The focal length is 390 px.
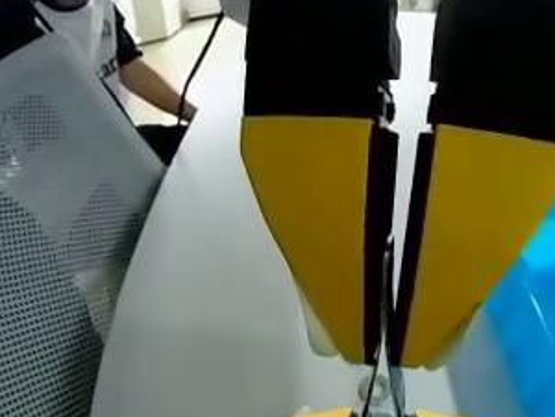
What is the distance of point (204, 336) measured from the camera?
7.69 inches

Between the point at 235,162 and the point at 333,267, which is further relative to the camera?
the point at 235,162

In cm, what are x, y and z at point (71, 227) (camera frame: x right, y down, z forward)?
(-14.3, 0.9, 24.1)

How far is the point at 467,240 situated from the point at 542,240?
0.509 feet

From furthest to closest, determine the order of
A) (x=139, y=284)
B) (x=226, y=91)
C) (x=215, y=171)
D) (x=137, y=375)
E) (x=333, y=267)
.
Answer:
(x=226, y=91)
(x=215, y=171)
(x=139, y=284)
(x=137, y=375)
(x=333, y=267)

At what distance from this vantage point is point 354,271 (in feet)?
0.21

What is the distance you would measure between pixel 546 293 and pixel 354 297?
0.17 meters

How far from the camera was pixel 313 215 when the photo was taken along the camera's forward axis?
0.06 metres

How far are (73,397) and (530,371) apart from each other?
0.24 meters

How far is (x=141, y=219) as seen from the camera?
301 millimetres

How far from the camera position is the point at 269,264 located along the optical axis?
0.23 meters

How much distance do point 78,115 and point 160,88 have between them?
637 mm

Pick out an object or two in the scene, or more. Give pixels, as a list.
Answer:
- thin metal tweezers (396, 401)

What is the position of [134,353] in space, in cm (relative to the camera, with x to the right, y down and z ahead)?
(-8.2, 7.4, 19.3)

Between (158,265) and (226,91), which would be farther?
(226,91)

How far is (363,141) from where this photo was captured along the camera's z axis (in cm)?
5.5

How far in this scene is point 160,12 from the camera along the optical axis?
3508 mm

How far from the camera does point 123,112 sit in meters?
0.31
